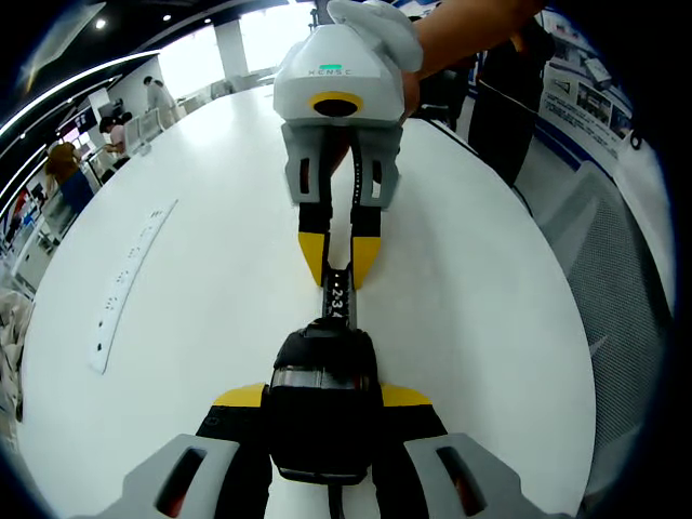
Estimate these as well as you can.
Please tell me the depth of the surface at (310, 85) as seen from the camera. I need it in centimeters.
8.1
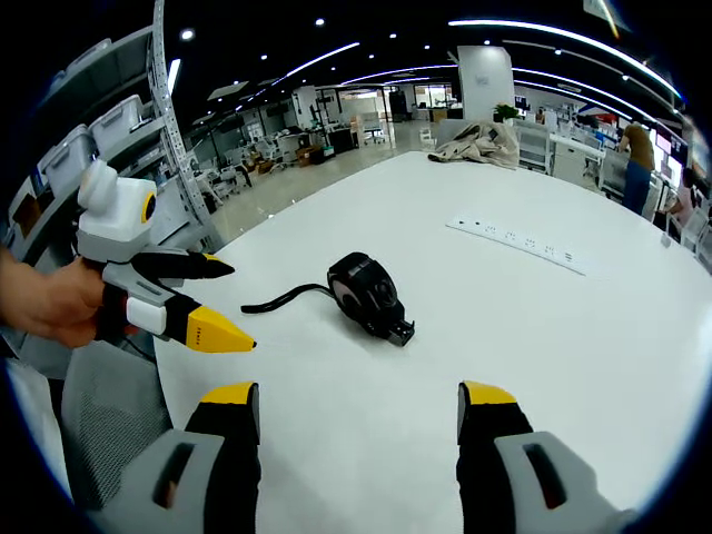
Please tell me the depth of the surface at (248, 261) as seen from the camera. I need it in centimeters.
47.0
